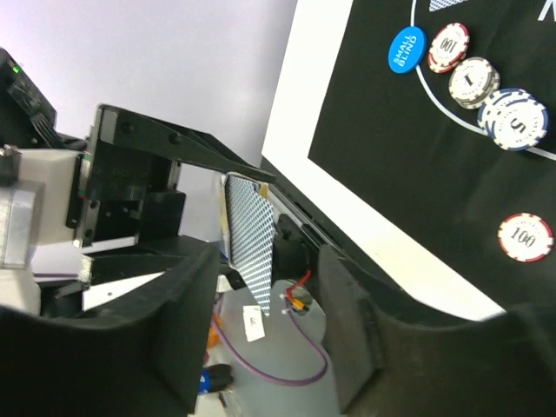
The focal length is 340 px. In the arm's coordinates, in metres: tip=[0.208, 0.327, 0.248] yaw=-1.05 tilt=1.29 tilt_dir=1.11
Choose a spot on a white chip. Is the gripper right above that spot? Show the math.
White chip: pixel (526, 239)
Where the gripper would land: (551, 241)
Error right in the image ≈ -0.018 m
Error up in the image ≈ 0.001 m
Image right, in the arm's axes = (cos(yaw), sin(yaw)) = (cos(-1.05), sin(-1.05)) = (0.498, -0.867)
Image up, in the arm's axes = (-sin(yaw), cos(yaw)) = (0.867, 0.498)
Move = error right · image right + error up · image up = -0.018 · (0.498, -0.867) + 0.001 · (0.867, 0.498) = (-0.008, 0.016) m
Target = tip + move = (0.208, 0.327) + (-0.008, 0.016) = (0.200, 0.343) m
Distance to move = √((-0.008)² + 0.016²) = 0.018 m
Lined up (within 0.02 m)? 0.018 < 0.02, so yes
